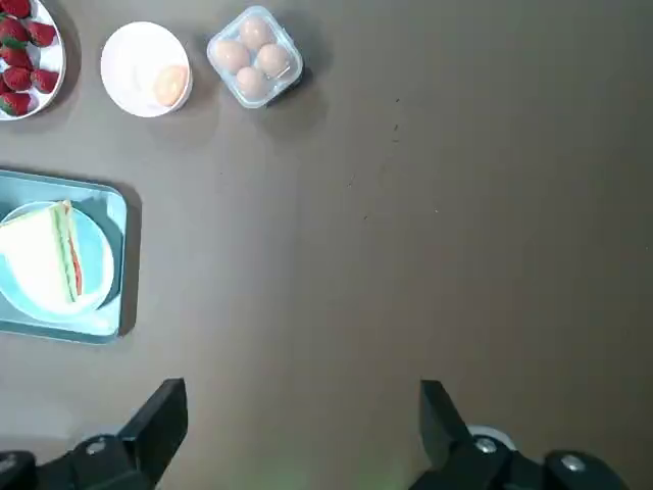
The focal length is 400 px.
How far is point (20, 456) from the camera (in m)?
0.09
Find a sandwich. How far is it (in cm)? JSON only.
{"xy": [37, 240], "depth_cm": 55.0}
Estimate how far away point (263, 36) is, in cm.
49.6
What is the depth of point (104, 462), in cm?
8.9
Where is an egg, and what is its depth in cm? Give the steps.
Pixel: (232, 55)
Opposite edges: (215, 57), (249, 57)
Size in the image = 249 − 215 = 34 px
True size ≈ 4.2 cm
Depth = focal length × true size ÷ size in the image = 400 × 4.2 ÷ 34 = 49.4 cm
